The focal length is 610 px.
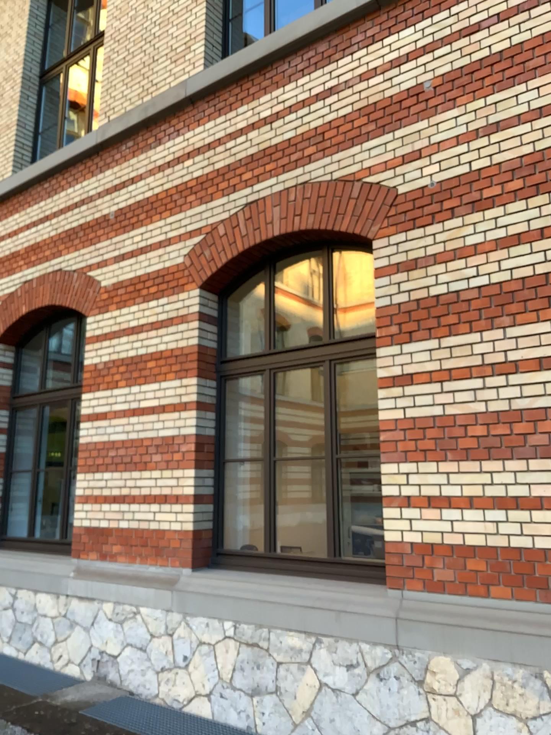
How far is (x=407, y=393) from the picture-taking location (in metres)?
4.02

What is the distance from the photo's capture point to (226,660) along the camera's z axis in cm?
441

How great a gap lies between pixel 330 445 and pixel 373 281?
4.16ft

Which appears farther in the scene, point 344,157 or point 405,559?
point 344,157

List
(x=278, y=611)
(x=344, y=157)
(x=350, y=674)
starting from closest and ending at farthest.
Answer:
(x=350, y=674), (x=278, y=611), (x=344, y=157)

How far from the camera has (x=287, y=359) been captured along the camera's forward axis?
4895 mm

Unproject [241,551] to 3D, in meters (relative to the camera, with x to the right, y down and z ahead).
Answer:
(-0.26, 1.51, 4.84)

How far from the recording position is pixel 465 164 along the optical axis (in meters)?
4.03

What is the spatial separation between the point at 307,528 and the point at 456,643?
146 cm

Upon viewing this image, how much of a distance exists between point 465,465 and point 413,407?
0.49 metres

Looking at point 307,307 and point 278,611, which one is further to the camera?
point 307,307

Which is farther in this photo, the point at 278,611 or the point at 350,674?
the point at 278,611

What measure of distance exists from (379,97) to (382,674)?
3.97 metres

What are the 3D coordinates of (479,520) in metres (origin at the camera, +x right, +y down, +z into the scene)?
(1.20, 0.94, 3.60)

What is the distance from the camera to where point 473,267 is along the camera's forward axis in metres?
3.88

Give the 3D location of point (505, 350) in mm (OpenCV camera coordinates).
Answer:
(1380, -56, 3664)

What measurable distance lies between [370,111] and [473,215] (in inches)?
51.0

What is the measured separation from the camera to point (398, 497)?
3934 mm

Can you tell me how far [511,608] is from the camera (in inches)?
131

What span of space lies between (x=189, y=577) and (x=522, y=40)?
14.6 feet

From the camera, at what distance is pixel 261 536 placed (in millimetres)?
4797

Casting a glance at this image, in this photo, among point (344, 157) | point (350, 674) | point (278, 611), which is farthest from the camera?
point (344, 157)

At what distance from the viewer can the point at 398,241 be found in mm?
4238
